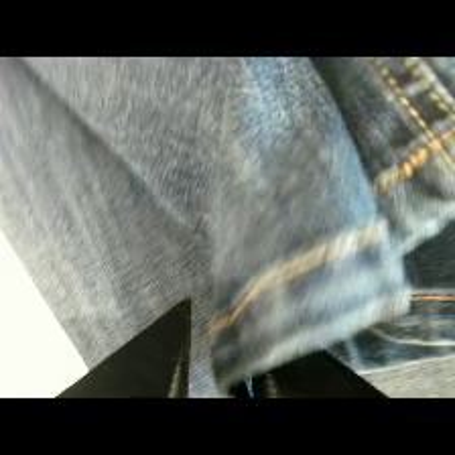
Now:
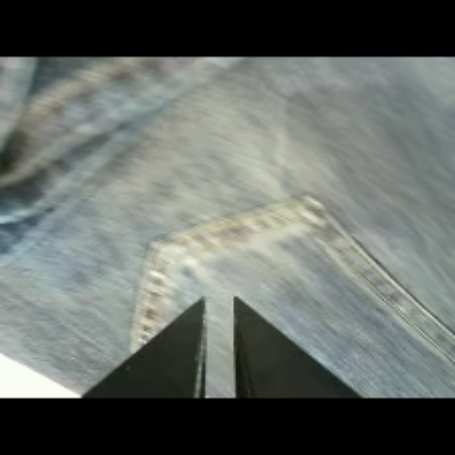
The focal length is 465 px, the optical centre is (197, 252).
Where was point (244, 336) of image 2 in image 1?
on the gripper
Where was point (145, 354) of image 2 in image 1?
on the gripper
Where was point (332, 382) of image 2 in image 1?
on the gripper
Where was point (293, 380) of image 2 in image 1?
on the gripper
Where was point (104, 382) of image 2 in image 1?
on the gripper
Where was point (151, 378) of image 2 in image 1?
on the gripper
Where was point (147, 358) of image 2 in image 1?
on the gripper
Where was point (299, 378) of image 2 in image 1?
on the gripper
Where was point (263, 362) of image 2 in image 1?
on the gripper
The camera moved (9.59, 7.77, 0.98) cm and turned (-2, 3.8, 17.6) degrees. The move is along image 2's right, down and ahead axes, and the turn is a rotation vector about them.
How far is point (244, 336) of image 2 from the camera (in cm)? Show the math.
In image 1: it moves with the camera, so can't triangulate
Depth ~ 13.6 cm
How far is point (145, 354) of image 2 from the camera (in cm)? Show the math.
In image 1: it moves with the camera, so can't triangulate
Depth ~ 11.9 cm
